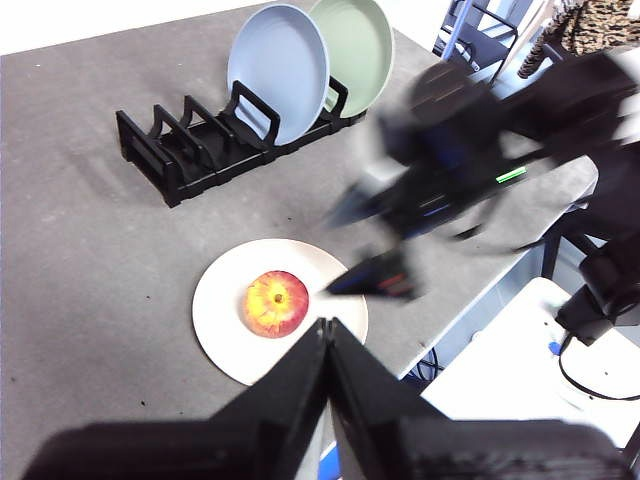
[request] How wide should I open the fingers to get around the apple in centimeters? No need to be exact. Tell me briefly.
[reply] A gripper closing on the apple needs an opening of about 7 centimeters.
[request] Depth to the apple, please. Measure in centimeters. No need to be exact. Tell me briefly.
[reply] From where the picture was taken, the apple is about 48 centimeters away.
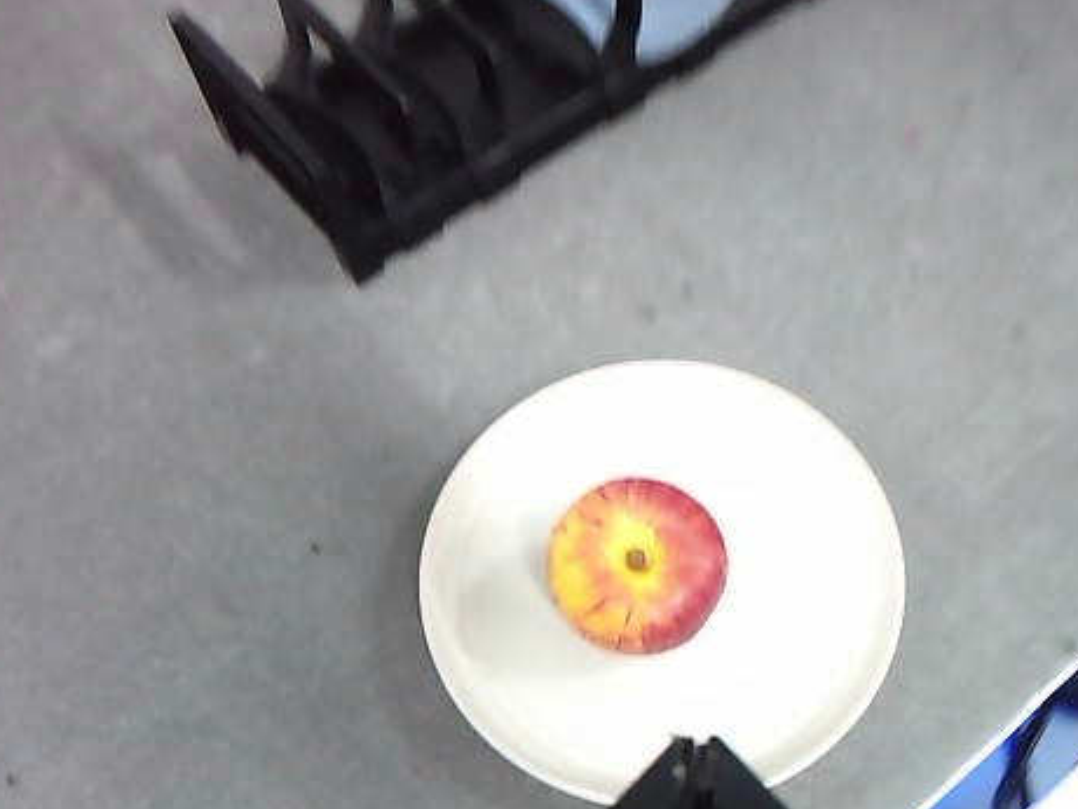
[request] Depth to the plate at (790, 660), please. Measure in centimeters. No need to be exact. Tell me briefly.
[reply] From where the picture was taken, the plate at (790, 660) is about 44 centimeters away.
